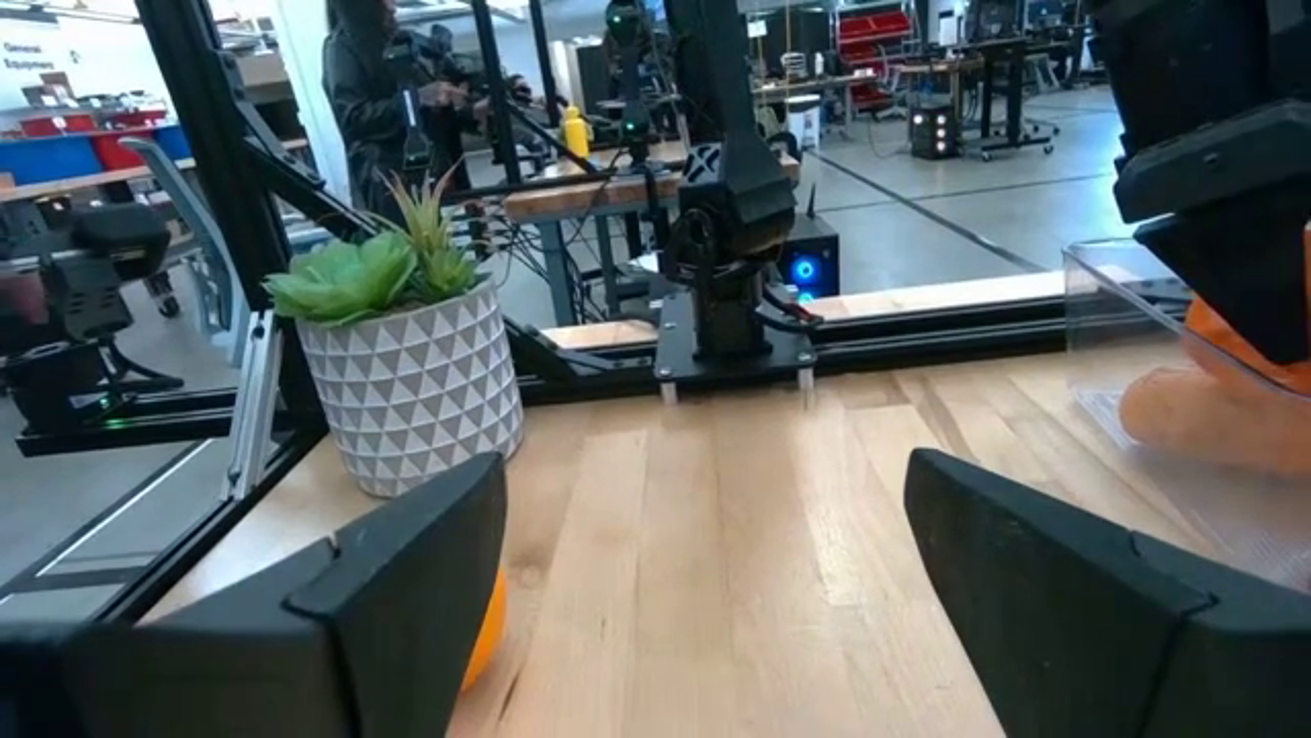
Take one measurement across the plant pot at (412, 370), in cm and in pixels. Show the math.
Physical span ≈ 12.1 cm
Edge pixels: (326, 414), (512, 372)
Apparent span = √((512 - 326)² + (414 - 372)²) = 191 px
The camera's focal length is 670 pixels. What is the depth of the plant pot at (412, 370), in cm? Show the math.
Depth = focal length · physical span / apparent span = 670 · 12.1 / 191 = 42.4 cm
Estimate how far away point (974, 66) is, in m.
5.45
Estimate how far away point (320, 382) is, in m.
0.42
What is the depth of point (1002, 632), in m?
0.08
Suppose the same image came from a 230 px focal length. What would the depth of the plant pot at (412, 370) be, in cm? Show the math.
Depth = focal length · physical span / apparent span = 230 · 12.1 / 191 = 14.6 cm
